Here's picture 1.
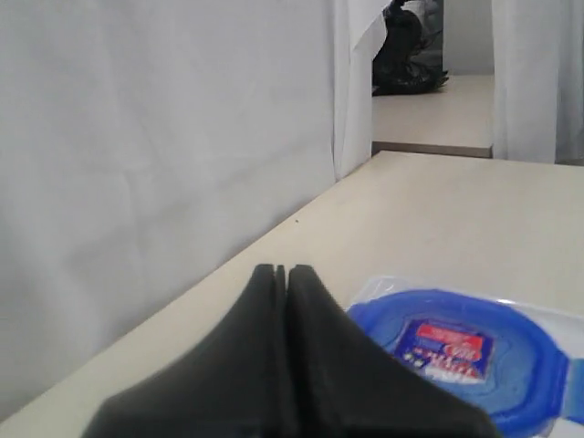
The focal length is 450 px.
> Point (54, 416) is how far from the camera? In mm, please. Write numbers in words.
three hundred ninety-two millimetres
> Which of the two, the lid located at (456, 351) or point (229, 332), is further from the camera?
the lid located at (456, 351)
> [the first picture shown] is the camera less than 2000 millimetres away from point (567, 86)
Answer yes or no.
yes
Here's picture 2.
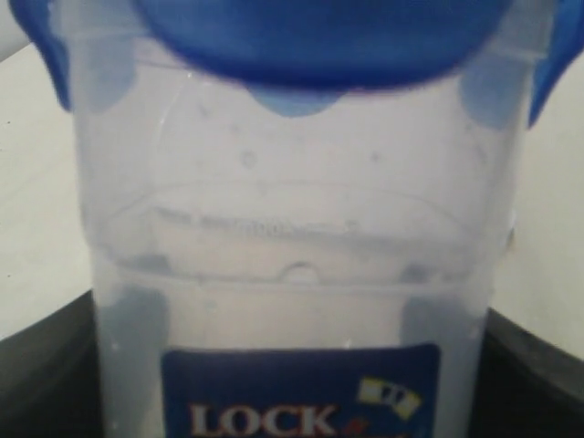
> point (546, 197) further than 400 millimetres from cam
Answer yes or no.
no
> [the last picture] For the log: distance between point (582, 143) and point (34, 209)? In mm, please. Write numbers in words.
three hundred fifty millimetres
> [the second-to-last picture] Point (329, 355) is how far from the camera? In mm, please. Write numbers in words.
seventy-five millimetres
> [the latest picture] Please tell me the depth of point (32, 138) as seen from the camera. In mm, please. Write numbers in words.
three hundred fifty-one millimetres
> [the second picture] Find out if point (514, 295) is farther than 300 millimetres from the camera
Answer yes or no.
no
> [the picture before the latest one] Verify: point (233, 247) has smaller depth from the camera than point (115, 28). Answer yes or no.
no
